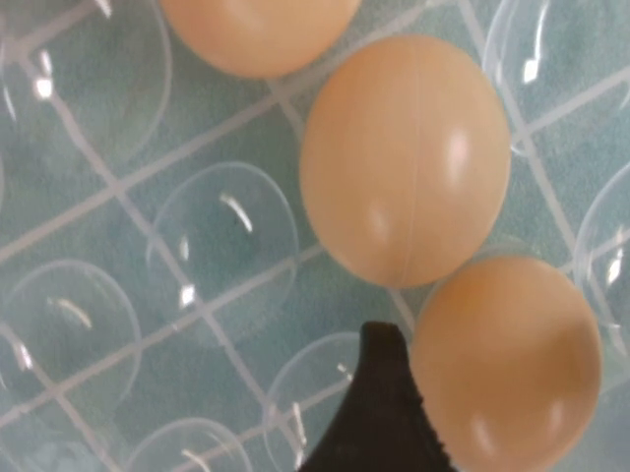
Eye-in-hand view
the egg at pixel 507,369 z-depth	13 centimetres
the egg at pixel 507,369 ↔ pixel 39,336 distance	12 centimetres
more distant of pixel 588,126 / pixel 428,252	pixel 588,126
distance from camera to pixel 4,309	16 centimetres
range to pixel 430,228	11 centimetres
pixel 39,336 observed depth	16 centimetres
pixel 523,132 depth from viewpoint	15 centimetres
distance camera to pixel 7,82	15 centimetres
